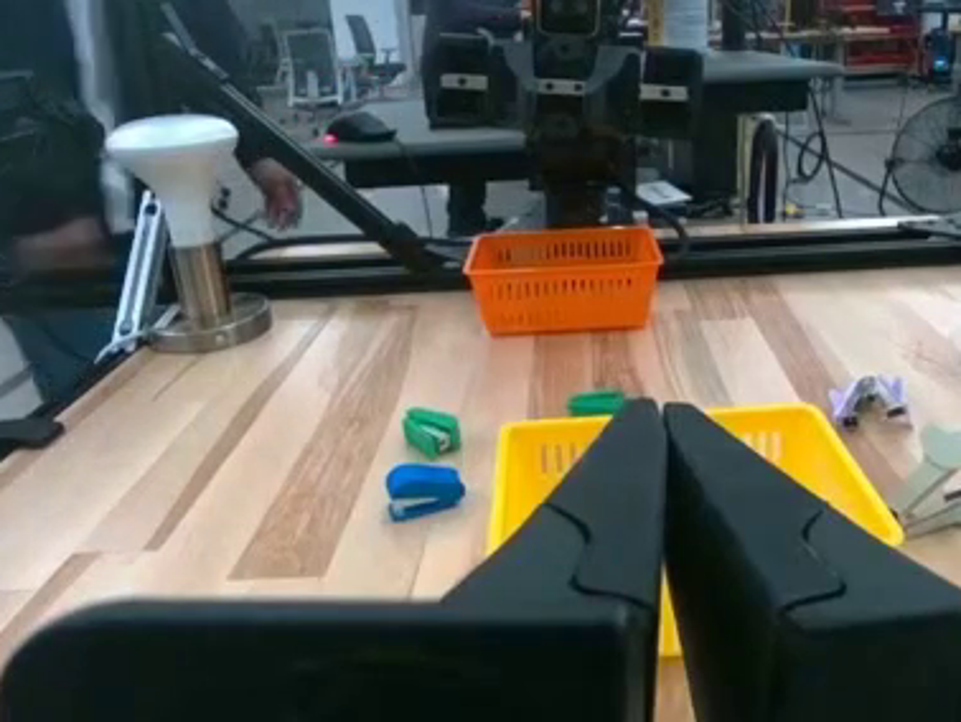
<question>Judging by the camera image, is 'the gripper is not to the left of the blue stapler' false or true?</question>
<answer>true</answer>
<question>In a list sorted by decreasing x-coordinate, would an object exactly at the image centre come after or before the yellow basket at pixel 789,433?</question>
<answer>after</answer>
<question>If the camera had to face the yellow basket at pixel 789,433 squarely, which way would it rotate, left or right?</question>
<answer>right</answer>
